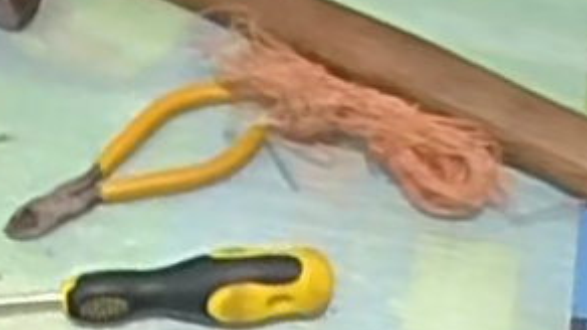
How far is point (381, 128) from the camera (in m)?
0.53
